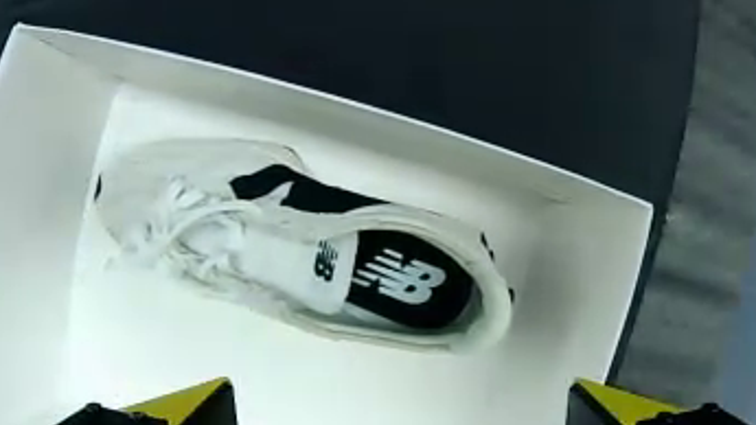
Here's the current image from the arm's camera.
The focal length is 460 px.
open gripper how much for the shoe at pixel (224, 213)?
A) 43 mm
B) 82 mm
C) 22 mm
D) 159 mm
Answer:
B) 82 mm
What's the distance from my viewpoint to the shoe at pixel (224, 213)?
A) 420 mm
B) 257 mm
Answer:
B) 257 mm
